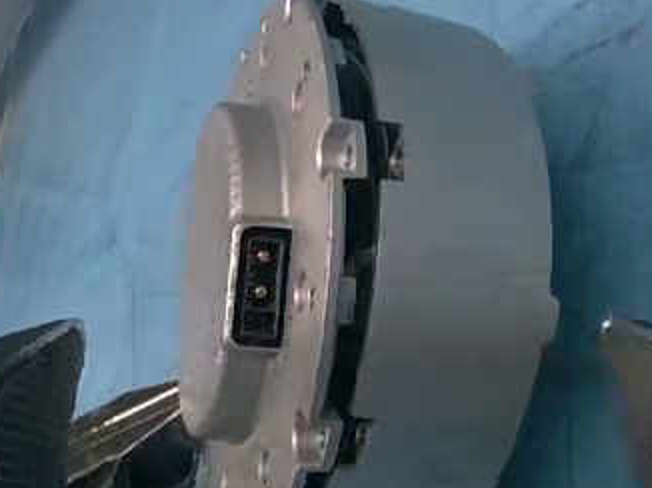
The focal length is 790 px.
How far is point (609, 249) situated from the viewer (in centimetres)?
13.1

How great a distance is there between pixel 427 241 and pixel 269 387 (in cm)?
3.1

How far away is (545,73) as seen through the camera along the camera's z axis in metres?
0.155

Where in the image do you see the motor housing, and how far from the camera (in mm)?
[461,277], 100 mm

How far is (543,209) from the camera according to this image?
0.105 meters

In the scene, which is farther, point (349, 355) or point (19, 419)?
point (349, 355)

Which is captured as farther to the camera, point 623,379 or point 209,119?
point 209,119

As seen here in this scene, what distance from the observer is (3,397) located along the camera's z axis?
0.073 metres

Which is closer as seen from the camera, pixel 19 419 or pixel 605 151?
pixel 19 419

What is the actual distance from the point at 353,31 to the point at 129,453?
0.329ft

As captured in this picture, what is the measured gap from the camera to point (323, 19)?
0.116 m

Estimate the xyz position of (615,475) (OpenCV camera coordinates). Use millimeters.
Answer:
(42, 34, 119)

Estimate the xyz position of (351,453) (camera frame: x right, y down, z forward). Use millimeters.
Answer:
(3, 27, 103)

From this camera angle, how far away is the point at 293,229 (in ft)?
0.351

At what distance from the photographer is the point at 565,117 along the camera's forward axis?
14.7 cm

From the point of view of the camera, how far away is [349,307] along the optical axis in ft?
0.323
